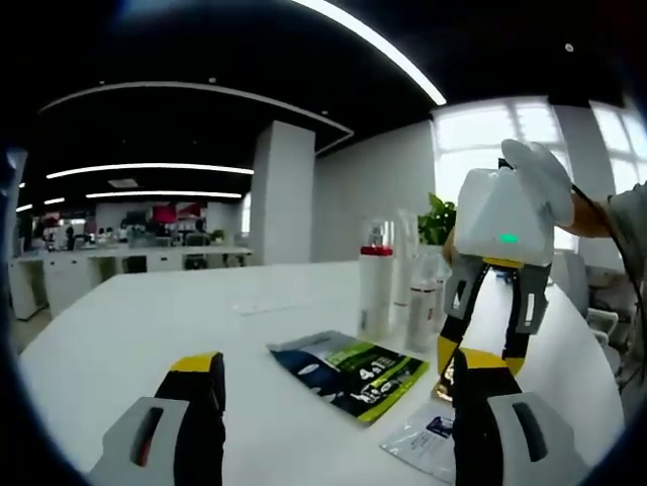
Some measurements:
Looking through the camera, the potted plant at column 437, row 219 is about 0.91 m away.
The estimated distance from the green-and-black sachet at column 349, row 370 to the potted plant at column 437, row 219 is 0.90 m.
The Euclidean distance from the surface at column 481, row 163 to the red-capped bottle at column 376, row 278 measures 2.48 m.
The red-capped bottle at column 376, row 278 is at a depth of 0.27 m.
